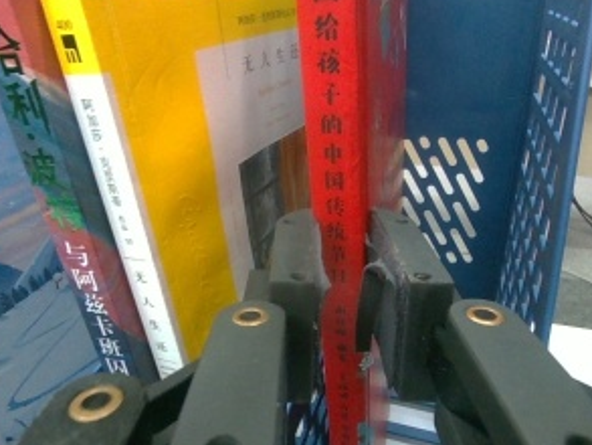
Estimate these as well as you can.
How far is the yellow book at (166, 144) located from the spot at (576, 114)? Answer: From the yellow book at (166, 144) to the spot at (576, 114) it is 12.7 cm.
Range to the spot at (91, 209)? Answer: The spot at (91, 209) has a depth from the camera of 13.6 cm.
Less than 30 cm from the camera: is that where the spot at (136, 162) is? Answer: yes
What's the as-the-crow-flies distance from the spot at (136, 162) to the spot at (91, 209)? Answer: A straight line from the spot at (136, 162) to the spot at (91, 209) would be 2.1 cm long.
I want to know how far the yellow book at (166, 144) is from the camera. Answer: Looking through the camera, the yellow book at (166, 144) is about 14.2 cm away.
Kindly provide the distance between the spot at (59, 124) and the spot at (156, 29). Answer: The estimated distance from the spot at (156, 29) to the spot at (59, 124) is 4.0 cm.
Find out if the spot at (15, 245) is farther than 11 cm from the camera Answer: yes
What's the extra depth of the spot at (576, 114) beyond the spot at (395, 342)? Answer: The distance from the camera to the spot at (576, 114) exceeds that to the spot at (395, 342) by 5.0 cm.
